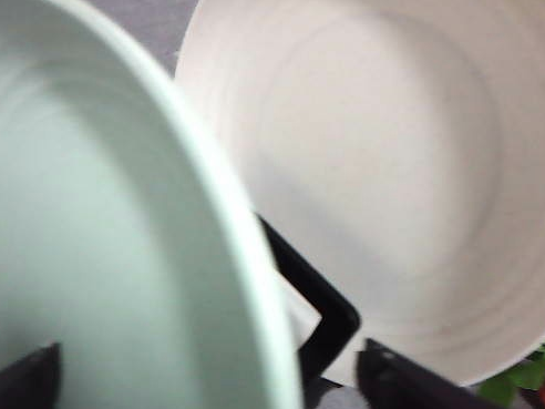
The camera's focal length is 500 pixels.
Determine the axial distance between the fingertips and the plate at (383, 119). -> 12.3 cm
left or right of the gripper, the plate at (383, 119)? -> Right
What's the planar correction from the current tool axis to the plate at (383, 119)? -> 7.9 cm right, 4.9 cm up
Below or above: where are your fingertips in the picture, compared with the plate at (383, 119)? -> Below
